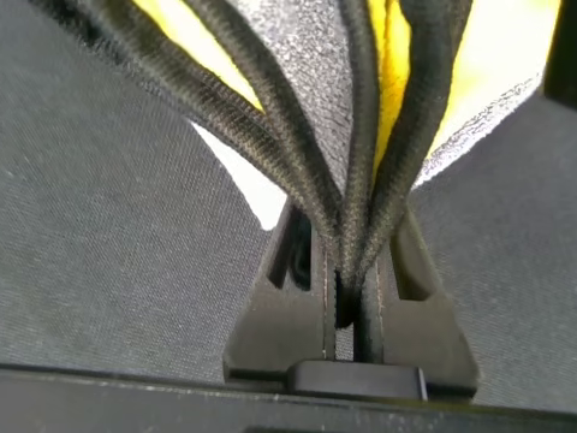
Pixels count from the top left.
Q1. Which object has the greater depth, pixel <154, 43> or pixel <432, 236>?
A1. pixel <432, 236>

Q2. Which object has the greater depth, pixel <131, 46> or pixel <524, 149>?
A2. pixel <524, 149>

Q3. Which object has the greater depth, pixel <399, 191> or pixel <57, 122>?
A3. pixel <57, 122>

Q4. How far into the scene is pixel <22, 161>, counting from the camera?
A4. 16.5 centimetres

